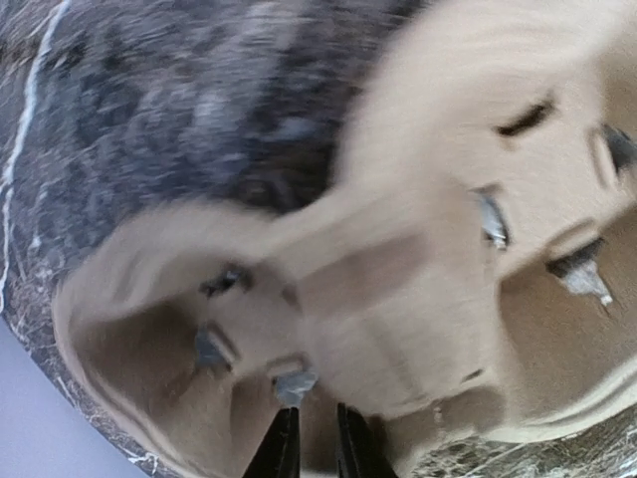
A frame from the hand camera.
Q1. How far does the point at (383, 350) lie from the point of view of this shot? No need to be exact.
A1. 82 mm

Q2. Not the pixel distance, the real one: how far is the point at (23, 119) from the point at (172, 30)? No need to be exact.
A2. 96 mm

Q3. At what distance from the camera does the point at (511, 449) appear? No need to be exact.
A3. 123 mm

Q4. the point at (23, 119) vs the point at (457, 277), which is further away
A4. The point at (23, 119)

